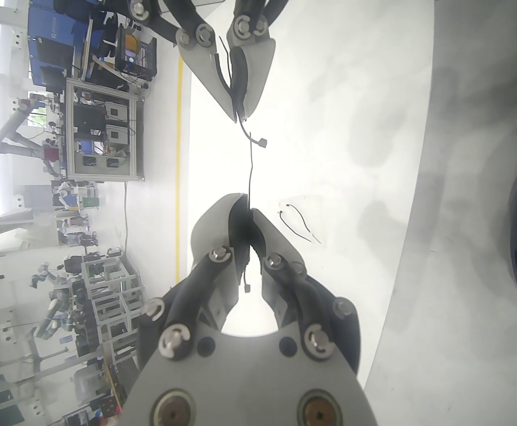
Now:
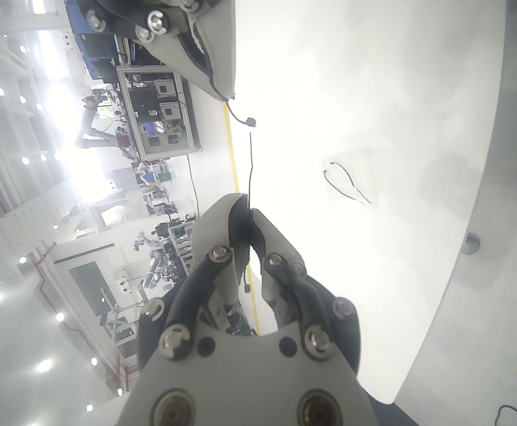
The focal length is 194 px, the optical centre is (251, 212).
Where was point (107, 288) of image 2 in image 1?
out of view
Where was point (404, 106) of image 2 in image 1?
[349, 166]
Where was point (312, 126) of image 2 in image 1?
[272, 171]
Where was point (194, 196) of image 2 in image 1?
[124, 228]
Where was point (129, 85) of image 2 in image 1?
[75, 100]
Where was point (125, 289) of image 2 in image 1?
[8, 338]
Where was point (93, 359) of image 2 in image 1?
out of view
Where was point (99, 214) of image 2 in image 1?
out of view
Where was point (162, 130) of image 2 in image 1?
[101, 152]
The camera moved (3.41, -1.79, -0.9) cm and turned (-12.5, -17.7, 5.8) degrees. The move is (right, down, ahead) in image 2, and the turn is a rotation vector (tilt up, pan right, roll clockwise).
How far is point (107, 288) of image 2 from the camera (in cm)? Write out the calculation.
Match in image 1: out of view, so can't triangulate
Estimated depth: about 571.8 cm
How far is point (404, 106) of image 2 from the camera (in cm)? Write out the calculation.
Match in image 1: (349, 166)
Lens distortion: too large to triangulate
Estimated depth: about 22.0 cm
